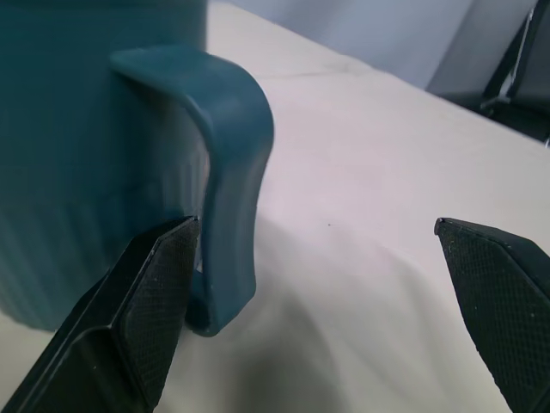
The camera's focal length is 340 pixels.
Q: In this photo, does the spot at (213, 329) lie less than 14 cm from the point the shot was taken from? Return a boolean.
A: true
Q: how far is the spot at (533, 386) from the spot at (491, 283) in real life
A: about 21 mm
